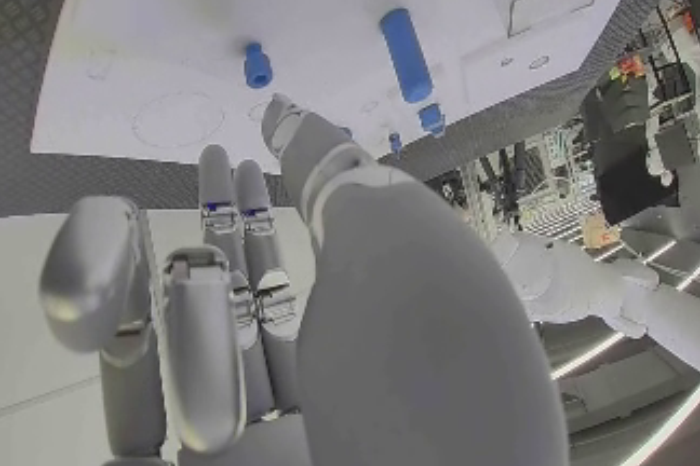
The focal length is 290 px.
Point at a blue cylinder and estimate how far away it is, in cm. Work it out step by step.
Pixel: (407, 57)
Edge pixels: (392, 10), (421, 101)
Apparent size = sqrt((421 - 392)^2 + (101 - 10)^2) = 96 px
True size ≈ 4.4 cm
Distance from the camera = focal length * true size / apparent size = 290 * 4.4 / 96 = 13.3 cm
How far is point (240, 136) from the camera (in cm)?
23.9
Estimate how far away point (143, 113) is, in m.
0.163
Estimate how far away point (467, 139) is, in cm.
46.0
